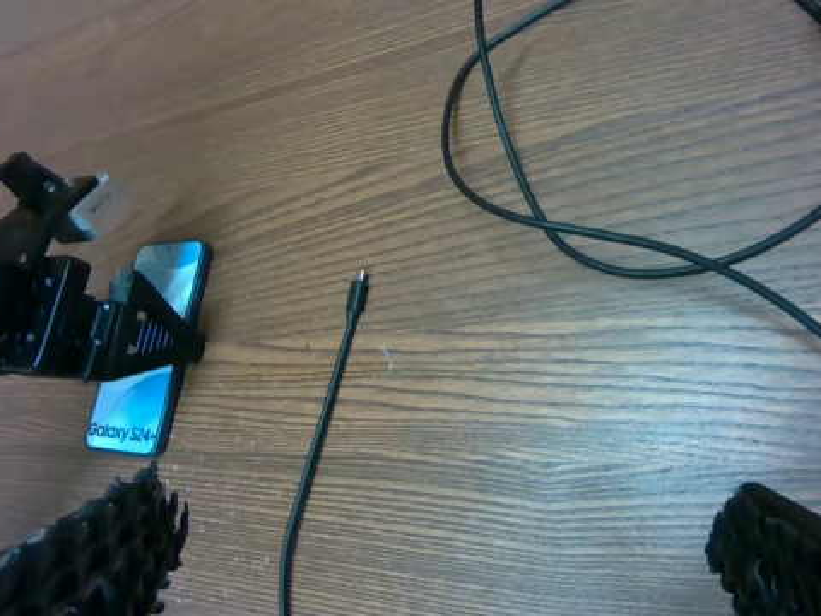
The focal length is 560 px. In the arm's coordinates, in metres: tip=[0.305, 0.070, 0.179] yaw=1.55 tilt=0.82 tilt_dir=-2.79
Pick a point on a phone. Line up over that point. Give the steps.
Phone: at (135, 399)
Spot straight below the gripper: (604, 496)
Offset right in the picture ≈ -0.318 m
Offset up in the picture ≈ 0.059 m
Picture right, in the arm's axes = (cos(yaw), sin(yaw)) = (cos(1.55), sin(1.55)) = (0.021, 1.000)
Picture up, in the arm's axes = (-sin(yaw), cos(yaw)) = (-1.000, 0.021)
Move = offset right × picture right + offset up × picture up = -0.318 × (0.021, 1.000) + 0.059 × (-1.000, 0.021) = (-0.066, -0.317) m
Goal = tip + move = (0.305, 0.070) + (-0.066, -0.317) = (0.239, -0.247) m
Length of the move = √((-0.066)² + (-0.317)²) = 0.324 m
Lined up before the move (within 0.02 m)? 0.324 ≥ 0.02, so no
